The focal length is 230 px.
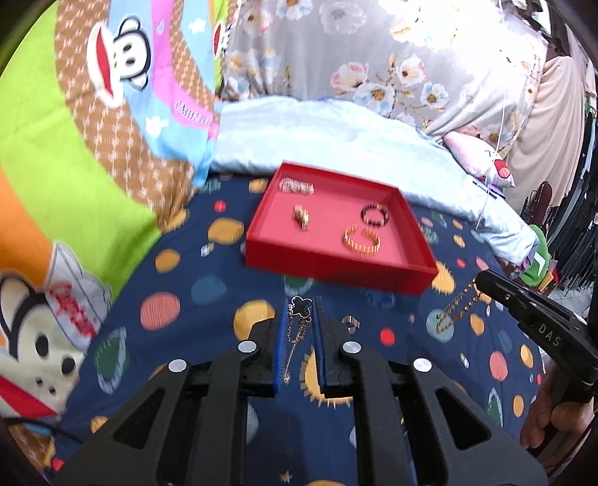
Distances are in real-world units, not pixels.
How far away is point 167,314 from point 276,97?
1084mm

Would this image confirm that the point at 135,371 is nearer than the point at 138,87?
Yes

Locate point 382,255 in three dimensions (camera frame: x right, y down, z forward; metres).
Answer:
(0.126, 0.019, 0.334)

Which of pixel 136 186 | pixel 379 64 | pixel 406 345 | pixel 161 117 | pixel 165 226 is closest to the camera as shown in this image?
pixel 406 345

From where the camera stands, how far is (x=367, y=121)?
3.149 ft

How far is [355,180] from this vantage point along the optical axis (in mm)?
432

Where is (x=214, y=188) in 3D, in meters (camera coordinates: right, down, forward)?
(-0.163, -0.105, 0.410)

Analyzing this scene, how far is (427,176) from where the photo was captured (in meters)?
0.601

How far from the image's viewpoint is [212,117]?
512 mm

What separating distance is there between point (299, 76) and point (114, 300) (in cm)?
117.4

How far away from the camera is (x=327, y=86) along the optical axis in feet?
3.163

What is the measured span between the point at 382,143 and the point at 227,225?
684 millimetres

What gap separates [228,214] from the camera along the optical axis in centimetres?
35.1

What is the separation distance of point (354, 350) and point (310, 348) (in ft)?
0.511

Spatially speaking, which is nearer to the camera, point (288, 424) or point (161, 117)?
point (288, 424)

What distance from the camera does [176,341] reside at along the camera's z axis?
0.607 ft

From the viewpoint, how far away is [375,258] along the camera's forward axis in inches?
12.85

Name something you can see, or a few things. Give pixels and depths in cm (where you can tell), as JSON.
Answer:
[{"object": "black clover-charm chain", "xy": [299, 316]}, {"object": "planet-print bedspread", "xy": [194, 292], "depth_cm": 23.5}]
